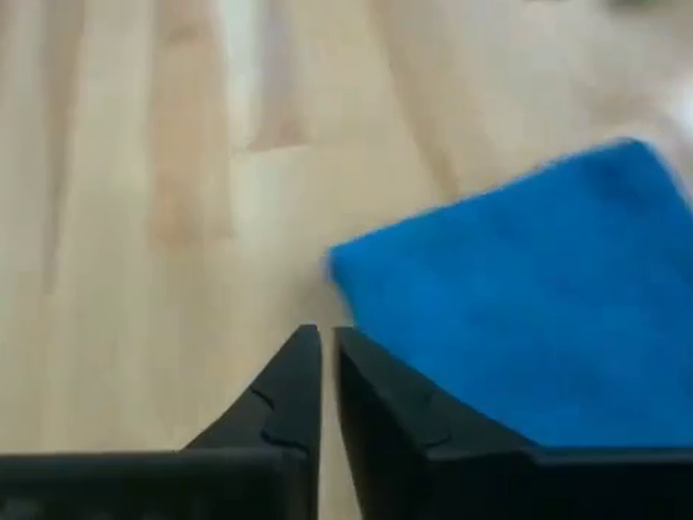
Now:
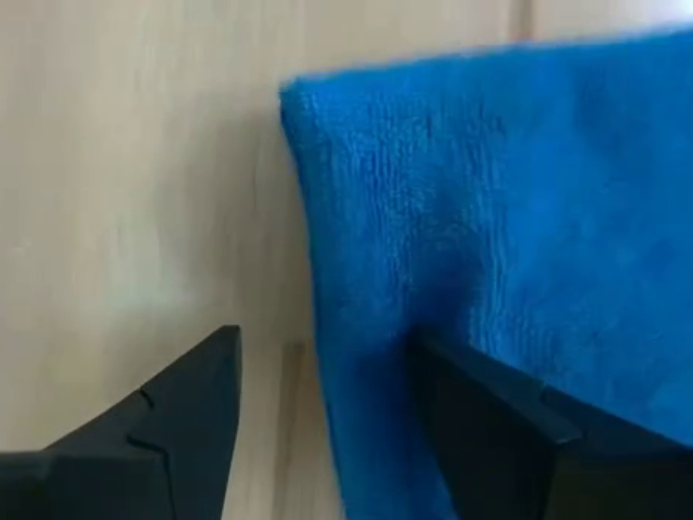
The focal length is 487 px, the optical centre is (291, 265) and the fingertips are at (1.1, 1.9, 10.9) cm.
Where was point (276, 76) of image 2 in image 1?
[315, 252]
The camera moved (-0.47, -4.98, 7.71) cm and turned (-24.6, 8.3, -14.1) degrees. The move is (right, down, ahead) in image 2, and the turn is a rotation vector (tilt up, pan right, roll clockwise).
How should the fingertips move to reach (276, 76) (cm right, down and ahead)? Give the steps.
In image 1: (315, 252)
Lens distortion: small
Corrected for the turn = (315, 252) rotated by (24.6, -8.3, 14.1) degrees = (273, 26)
Disparity in y = 26 - 76 = -50 px
Pixels from centre = 26 - 265 = -239 px
Depth = (focal length * move down - pixels from centre * move ahead) / disparity = (487 * (-4.98) - (-239) * 7.71) / (-50) = (-2425.26 - (-1842.69)) / (-50) = -582.57 / (-50) = 11.7 cm
Right of the camera = (x - centre x) * depth / focal length = (276 - 291) * 11.7 / 487 = -0.4 cm
Down from the camera = (y - centre y) * depth / focal length = (76 - 265) * 11.7 / 487 = -4.5 cm
From the fingertips = (right, down, depth) - fingertips = (-0.4, -4.5, 11.7) - (1.1, 1.9, 10.9) = (-1.5, -6.4, 0.8) cm
Between the fingers? no
